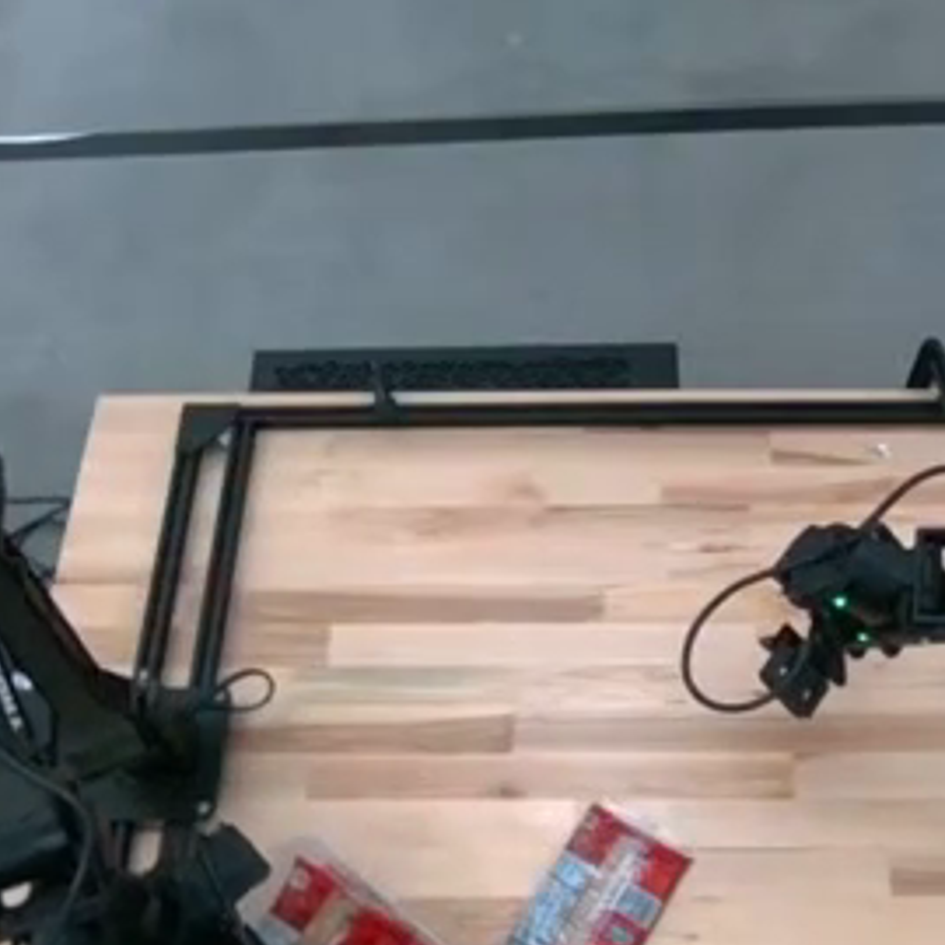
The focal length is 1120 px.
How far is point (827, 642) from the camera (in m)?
0.914
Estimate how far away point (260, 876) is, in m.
0.808
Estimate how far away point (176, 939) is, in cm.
77.2
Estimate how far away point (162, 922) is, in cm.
76.5
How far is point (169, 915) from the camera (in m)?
0.769
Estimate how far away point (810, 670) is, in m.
0.895
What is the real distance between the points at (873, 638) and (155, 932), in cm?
56.2
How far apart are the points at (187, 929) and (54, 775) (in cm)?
15.4
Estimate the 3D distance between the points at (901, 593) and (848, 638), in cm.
10.5
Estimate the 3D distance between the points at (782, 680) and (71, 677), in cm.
55.1
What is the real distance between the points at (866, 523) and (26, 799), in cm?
66.2
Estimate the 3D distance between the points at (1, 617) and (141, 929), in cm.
25.1
